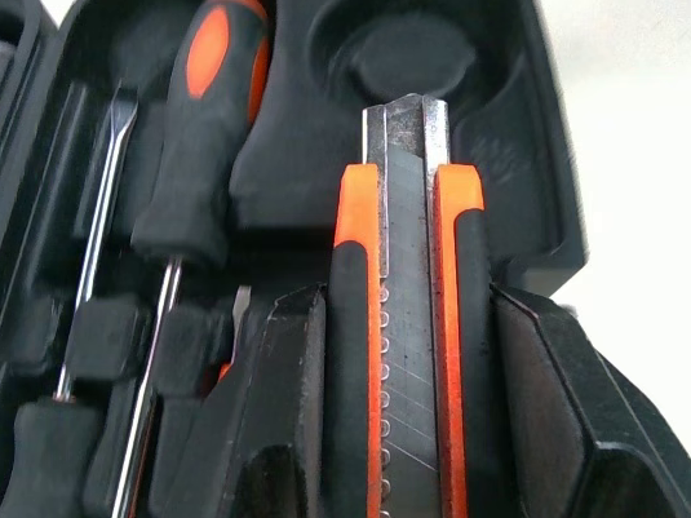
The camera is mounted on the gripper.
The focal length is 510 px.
the depth at the utility knife at pixel (406, 352)?
8.5 centimetres

the depth at point (92, 517)?
10.8 centimetres

the depth at point (397, 496)?
7.6 centimetres

the depth at point (249, 94)?
14.3 centimetres

